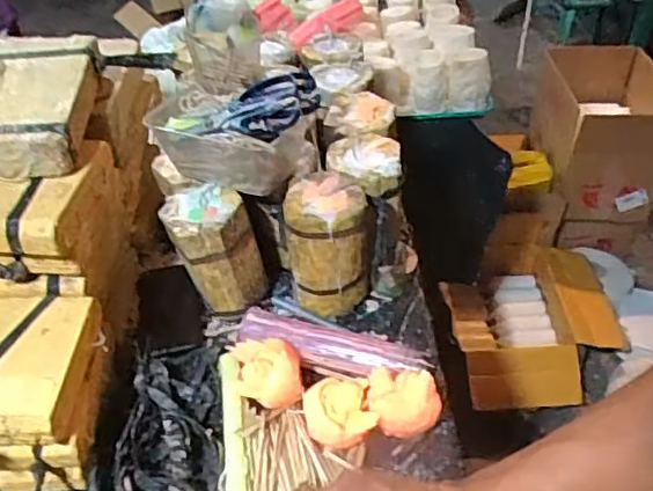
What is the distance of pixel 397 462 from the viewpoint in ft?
2.131

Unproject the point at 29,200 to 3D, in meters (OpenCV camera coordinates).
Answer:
(-0.291, -0.044, 0.634)

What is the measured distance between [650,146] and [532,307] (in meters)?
0.489

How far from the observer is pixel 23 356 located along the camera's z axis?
1.996 ft

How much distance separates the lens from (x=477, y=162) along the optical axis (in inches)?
46.66

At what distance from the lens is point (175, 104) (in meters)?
0.764

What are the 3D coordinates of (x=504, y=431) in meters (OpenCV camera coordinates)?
(0.390, 0.408, 1.424)

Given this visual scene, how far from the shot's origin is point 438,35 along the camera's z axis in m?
1.182

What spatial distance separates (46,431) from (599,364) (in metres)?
1.322

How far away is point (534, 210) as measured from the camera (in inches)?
63.08

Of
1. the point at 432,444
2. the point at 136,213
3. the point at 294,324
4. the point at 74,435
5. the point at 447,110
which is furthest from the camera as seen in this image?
the point at 447,110

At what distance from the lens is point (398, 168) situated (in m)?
0.753

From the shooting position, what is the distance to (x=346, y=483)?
39.6cm

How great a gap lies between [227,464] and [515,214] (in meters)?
1.157

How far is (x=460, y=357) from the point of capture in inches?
55.13

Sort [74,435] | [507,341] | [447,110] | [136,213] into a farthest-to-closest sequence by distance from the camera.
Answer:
[507,341], [447,110], [136,213], [74,435]

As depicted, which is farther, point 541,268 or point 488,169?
point 541,268

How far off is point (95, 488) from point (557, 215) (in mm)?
1330

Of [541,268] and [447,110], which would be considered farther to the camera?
[541,268]

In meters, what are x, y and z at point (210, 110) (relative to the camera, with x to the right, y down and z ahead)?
(-0.131, -0.152, 0.728)

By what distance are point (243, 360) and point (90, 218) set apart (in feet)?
0.722

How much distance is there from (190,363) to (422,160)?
24.52 inches
